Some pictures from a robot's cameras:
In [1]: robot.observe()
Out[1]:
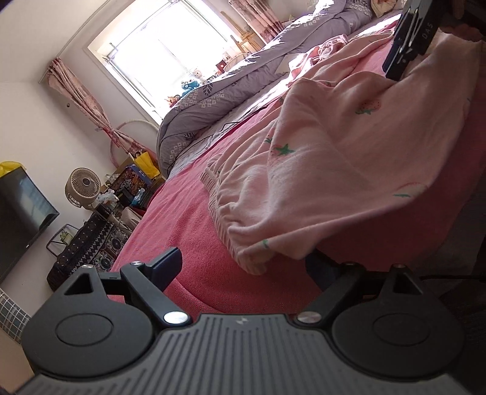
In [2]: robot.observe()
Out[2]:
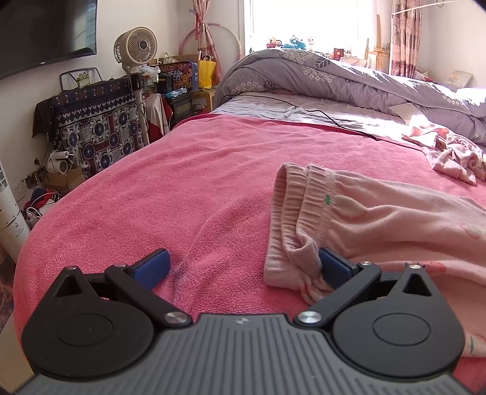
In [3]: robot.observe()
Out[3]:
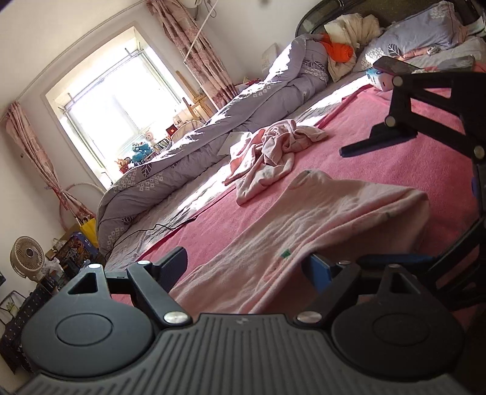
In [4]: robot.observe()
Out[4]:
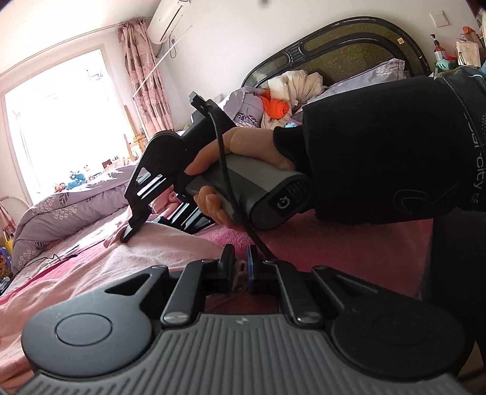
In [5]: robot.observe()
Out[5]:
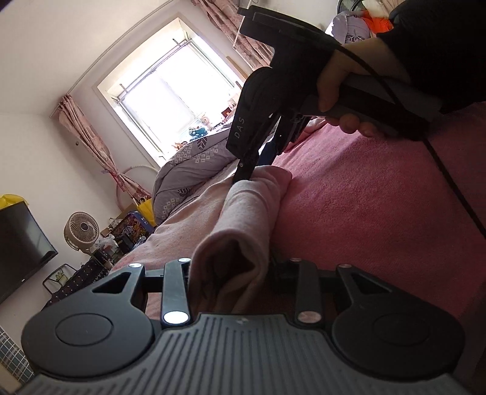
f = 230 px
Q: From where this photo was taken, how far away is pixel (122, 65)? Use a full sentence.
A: Pixel (122, 65) has a depth from the camera of 7.7 ft.
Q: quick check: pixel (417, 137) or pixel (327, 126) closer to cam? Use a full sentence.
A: Of pixel (417, 137) and pixel (327, 126), the shallower in depth is pixel (417, 137).
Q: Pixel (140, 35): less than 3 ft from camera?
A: no
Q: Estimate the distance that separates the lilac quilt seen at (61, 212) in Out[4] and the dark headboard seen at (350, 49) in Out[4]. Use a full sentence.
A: The lilac quilt seen at (61, 212) in Out[4] and the dark headboard seen at (350, 49) in Out[4] are 5.8 ft apart.
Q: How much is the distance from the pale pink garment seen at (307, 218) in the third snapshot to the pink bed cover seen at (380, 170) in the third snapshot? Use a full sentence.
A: The segment joining the pale pink garment seen at (307, 218) in the third snapshot and the pink bed cover seen at (380, 170) in the third snapshot has a length of 0.4 ft.
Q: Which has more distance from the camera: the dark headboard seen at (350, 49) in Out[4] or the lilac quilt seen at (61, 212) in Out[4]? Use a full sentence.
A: Of the lilac quilt seen at (61, 212) in Out[4] and the dark headboard seen at (350, 49) in Out[4], the one farther from the camera is the dark headboard.
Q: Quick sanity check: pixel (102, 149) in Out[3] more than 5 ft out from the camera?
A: yes
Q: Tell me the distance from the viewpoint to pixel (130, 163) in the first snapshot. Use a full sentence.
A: Pixel (130, 163) in the first snapshot lies at roughly 7.3 ft from the camera.
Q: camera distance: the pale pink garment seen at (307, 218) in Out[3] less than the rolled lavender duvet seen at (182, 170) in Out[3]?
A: yes
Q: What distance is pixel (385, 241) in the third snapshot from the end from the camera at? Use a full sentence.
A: The distance from the camera to pixel (385, 241) in the third snapshot from the end comes out to 0.4 ft.
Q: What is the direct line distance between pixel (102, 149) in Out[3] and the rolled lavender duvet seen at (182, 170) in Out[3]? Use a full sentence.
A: A straight line from pixel (102, 149) in Out[3] to the rolled lavender duvet seen at (182, 170) in Out[3] would be 8.3 ft long.
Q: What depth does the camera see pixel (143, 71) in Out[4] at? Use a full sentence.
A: Pixel (143, 71) in Out[4] appears at a camera distance of 7.3 ft.
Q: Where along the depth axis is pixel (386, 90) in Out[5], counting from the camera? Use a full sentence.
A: Looking through the camera, pixel (386, 90) in Out[5] is about 0.4 ft away.
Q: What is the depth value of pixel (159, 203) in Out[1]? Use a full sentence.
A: Judging by eye, pixel (159, 203) in Out[1] is 1.7 ft from the camera.
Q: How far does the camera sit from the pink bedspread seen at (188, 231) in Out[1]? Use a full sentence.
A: The distance from the camera to the pink bedspread seen at (188, 231) in Out[1] comes out to 0.9 ft.
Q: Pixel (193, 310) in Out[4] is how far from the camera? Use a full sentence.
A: Judging by eye, pixel (193, 310) in Out[4] is 0.2 ft from the camera.
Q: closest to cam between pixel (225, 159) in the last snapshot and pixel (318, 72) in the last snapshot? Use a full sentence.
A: Pixel (225, 159) in the last snapshot and pixel (318, 72) in the last snapshot differ in depth, and the closer of them is pixel (318, 72) in the last snapshot.
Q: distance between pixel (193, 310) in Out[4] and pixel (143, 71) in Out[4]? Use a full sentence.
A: The distance of pixel (193, 310) in Out[4] from pixel (143, 71) in Out[4] is about 9.5 ft.
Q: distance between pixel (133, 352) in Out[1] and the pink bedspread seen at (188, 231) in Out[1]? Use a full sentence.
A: The vector from pixel (133, 352) in Out[1] to the pink bedspread seen at (188, 231) in Out[1] has a length of 0.8 ft.
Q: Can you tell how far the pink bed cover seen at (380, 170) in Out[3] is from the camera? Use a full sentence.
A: The pink bed cover seen at (380, 170) in Out[3] lies at roughly 0.8 ft from the camera.
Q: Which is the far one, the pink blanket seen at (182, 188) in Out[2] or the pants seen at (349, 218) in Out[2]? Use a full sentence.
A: From the camera's viewpoint, the farther of the pink blanket seen at (182, 188) in Out[2] and the pants seen at (349, 218) in Out[2] is the pink blanket.
